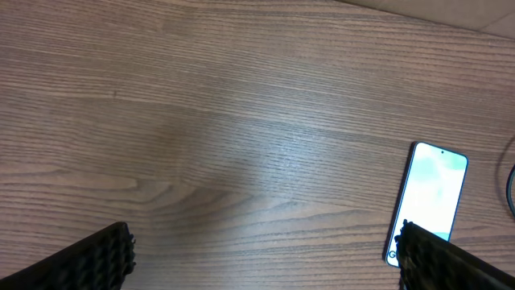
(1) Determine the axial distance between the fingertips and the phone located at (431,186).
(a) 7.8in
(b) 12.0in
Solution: (a)
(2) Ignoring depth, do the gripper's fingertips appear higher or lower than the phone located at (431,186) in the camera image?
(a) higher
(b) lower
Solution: (b)
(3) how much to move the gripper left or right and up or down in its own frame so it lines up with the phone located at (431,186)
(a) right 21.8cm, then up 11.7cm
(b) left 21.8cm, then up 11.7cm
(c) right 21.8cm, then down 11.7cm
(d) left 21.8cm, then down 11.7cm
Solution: (c)
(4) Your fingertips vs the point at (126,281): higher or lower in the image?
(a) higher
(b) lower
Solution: (a)
